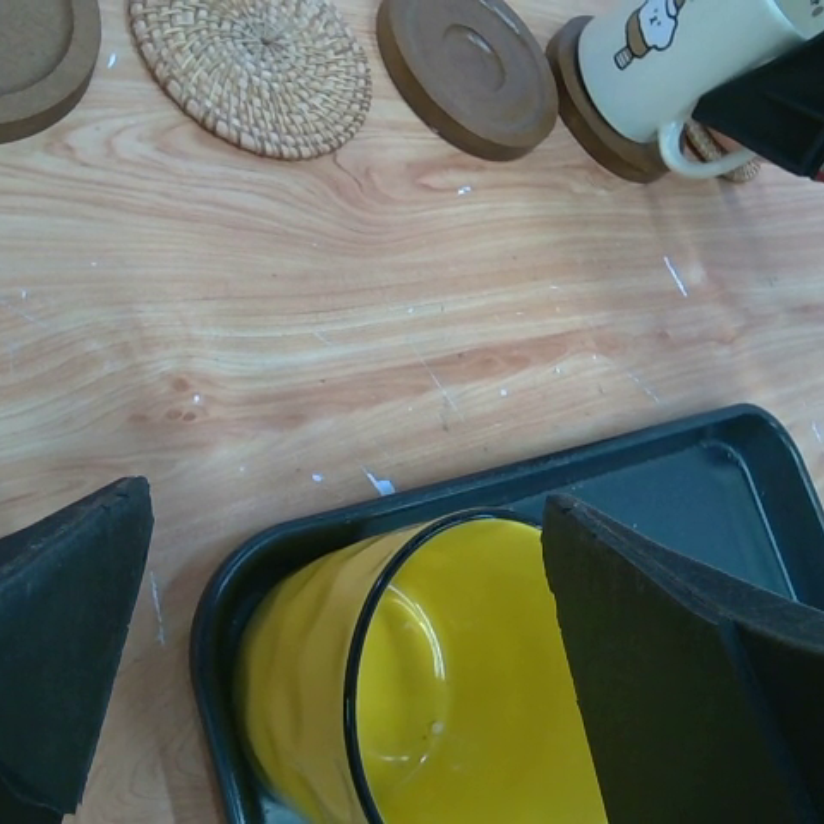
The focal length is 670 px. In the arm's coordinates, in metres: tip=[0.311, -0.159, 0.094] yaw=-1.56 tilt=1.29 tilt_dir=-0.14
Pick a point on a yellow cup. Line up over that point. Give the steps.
Yellow cup: pixel (407, 696)
Spot straight below the gripper: (250, 546)
Gap right in the picture ~ 0.067 m
Gap up in the picture ~ -0.041 m
Picture right, in the arm's axes = (cos(yaw), sin(yaw)) = (cos(-1.56), sin(-1.56)) = (0.011, -1.000)
Picture up, in the arm's axes = (-sin(yaw), cos(yaw)) = (1.000, 0.011)
Move = gap right * picture right + gap up * picture up = 0.067 * (0.011, -1.000) + (-0.041) * (1.000, 0.011) = (-0.040, -0.067) m
Goal = tip + move = (0.311, -0.159) + (-0.040, -0.067) = (0.271, -0.226) m
Distance to move = sqrt((-0.040)**2 + (-0.067)**2) = 0.078 m
Lined up before the move (within 0.02 m)? 0.078 >= 0.02, so no
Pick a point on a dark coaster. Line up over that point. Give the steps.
Dark coaster: pixel (464, 60)
Spot straight below the gripper: (250, 546)
Gap right in the picture ~ 0.096 m
Gap up in the picture ~ 0.260 m
Picture right, in the arm's axes = (cos(yaw), sin(yaw)) = (cos(-1.56), sin(-1.56)) = (0.011, -1.000)
Picture up, in the arm's axes = (-sin(yaw), cos(yaw)) = (1.000, 0.011)
Move = gap right * picture right + gap up * picture up = 0.096 * (0.011, -1.000) + 0.260 * (1.000, 0.011) = (0.261, -0.093) m
Goal = tip + move = (0.311, -0.159) + (0.261, -0.093) = (0.572, -0.252) m
Distance to move = sqrt(0.261**2 + (-0.093)**2) = 0.277 m
Lined up before the move (within 0.02 m)? 0.277 >= 0.02, so no
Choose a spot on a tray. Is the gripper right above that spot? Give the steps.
Tray: pixel (716, 484)
Spot straight below the gripper: (250, 546)
Gap right in the picture ~ 0.265 m
Gap up in the picture ~ 0.065 m
Picture right, in the arm's axes = (cos(yaw), sin(yaw)) = (cos(-1.56), sin(-1.56)) = (0.011, -1.000)
Picture up, in the arm's axes = (-sin(yaw), cos(yaw)) = (1.000, 0.011)
Move = gap right * picture right + gap up * picture up = 0.265 * (0.011, -1.000) + 0.065 * (1.000, 0.011) = (0.068, -0.264) m
Goal = tip + move = (0.311, -0.159) + (0.068, -0.264) = (0.379, -0.423) m
Distance to move = sqrt(0.068**2 + (-0.264)**2) = 0.273 m
Lined up (within 0.02 m)? 0.273 >= 0.02, so no
